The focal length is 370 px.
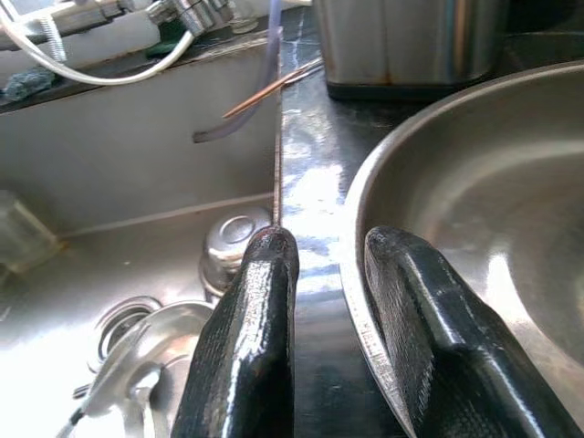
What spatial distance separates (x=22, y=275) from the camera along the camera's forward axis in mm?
585

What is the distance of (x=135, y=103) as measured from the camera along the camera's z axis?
467 millimetres

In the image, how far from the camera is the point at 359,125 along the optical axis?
8.87 inches

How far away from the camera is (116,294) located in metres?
0.51

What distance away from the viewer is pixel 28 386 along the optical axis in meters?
0.44

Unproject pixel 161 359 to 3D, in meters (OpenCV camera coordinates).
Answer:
(-0.147, 0.164, 0.412)

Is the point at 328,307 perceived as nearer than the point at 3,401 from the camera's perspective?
Yes

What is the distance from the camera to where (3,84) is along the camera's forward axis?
0.50m

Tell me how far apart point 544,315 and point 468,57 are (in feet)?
0.48

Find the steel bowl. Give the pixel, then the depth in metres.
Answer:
(474, 219), 0.161 metres

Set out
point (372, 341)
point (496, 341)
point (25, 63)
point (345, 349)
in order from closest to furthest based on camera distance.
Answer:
point (496, 341)
point (372, 341)
point (345, 349)
point (25, 63)

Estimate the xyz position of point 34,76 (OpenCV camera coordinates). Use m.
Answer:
(-0.326, -0.177, 0.462)

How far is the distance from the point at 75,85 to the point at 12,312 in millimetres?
347

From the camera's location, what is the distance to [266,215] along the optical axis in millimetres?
486

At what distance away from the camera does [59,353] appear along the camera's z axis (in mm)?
465

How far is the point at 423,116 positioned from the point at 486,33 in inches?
3.23

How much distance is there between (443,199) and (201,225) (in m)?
0.44

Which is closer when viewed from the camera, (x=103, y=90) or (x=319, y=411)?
(x=319, y=411)
